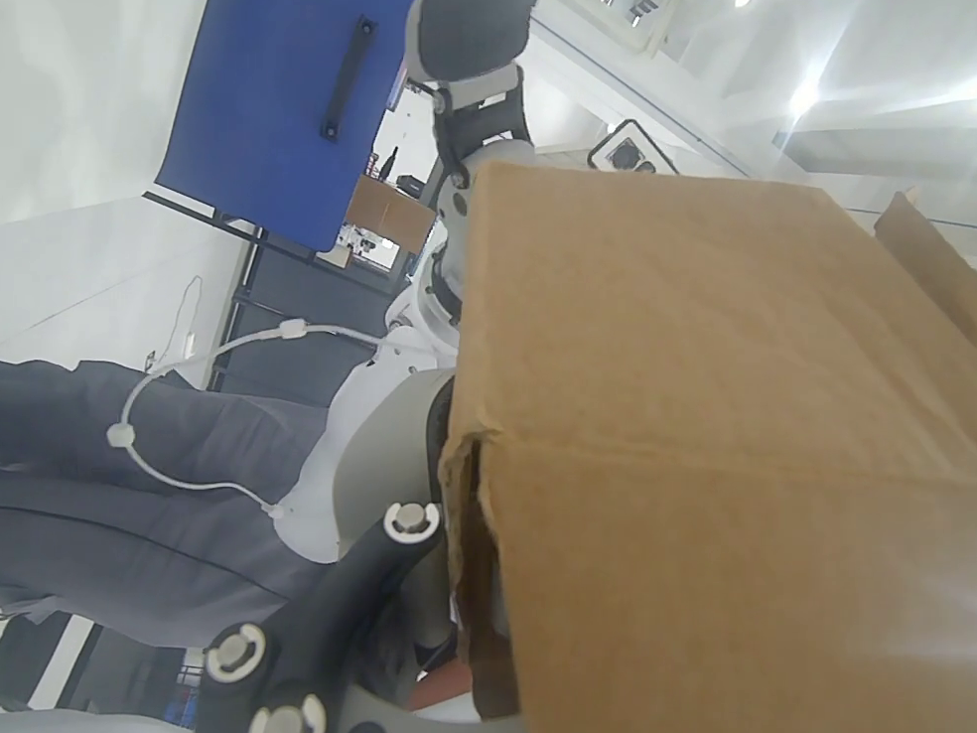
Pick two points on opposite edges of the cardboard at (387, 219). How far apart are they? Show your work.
Real size ≈ 8.3 cm
Endpoints: (380, 235), (401, 192)
Size in the image = √((401 − 380)² + (235 − 192)²) = 48 px
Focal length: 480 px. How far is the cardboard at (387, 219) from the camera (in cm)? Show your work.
Depth = focal length × real size ÷ size in the image = 480 × 8.3 ÷ 48 = 83.0 cm
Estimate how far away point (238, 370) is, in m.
4.189
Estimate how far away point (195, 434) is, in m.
0.776
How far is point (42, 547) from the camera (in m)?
0.594
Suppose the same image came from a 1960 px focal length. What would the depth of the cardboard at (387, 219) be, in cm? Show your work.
Depth = focal length × real size ÷ size in the image = 1960 × 8.3 ÷ 48 = 338.9 cm
